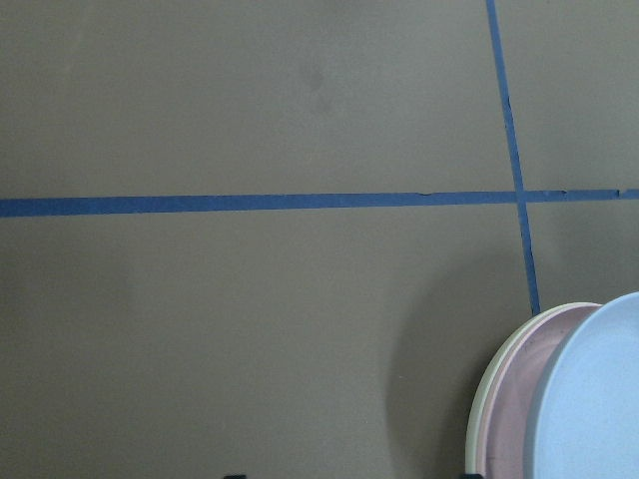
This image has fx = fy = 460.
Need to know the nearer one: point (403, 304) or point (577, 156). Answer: point (403, 304)
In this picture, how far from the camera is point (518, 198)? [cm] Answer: 39.0 cm
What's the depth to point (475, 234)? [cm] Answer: 36.8 cm
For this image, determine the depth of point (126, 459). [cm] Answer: 25.7 cm
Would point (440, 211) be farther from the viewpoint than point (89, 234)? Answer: yes
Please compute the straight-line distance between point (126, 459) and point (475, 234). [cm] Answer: 28.6 cm
